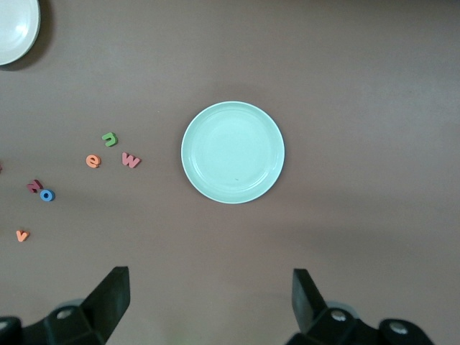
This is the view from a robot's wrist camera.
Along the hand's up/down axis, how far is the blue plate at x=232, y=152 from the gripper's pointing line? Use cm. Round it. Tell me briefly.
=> About 6 centimeters up.
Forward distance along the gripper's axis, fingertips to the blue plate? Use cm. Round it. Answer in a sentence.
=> The blue plate is 40 centimeters ahead.
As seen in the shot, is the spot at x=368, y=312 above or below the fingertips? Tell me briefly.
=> In the shot, the spot at x=368, y=312 is below the fingertips.
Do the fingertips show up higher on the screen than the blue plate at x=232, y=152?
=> No.
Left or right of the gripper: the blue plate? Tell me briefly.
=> Right!
